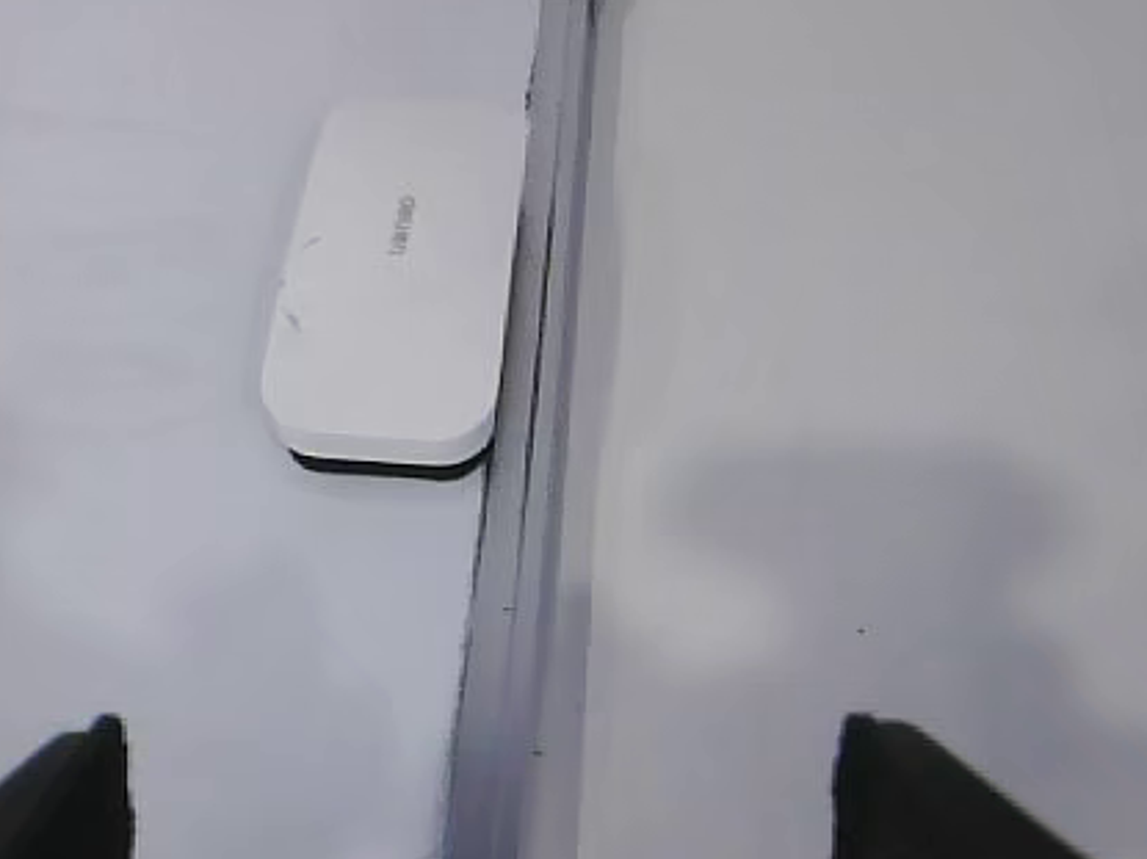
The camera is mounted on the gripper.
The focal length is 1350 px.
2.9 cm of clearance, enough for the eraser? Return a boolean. false
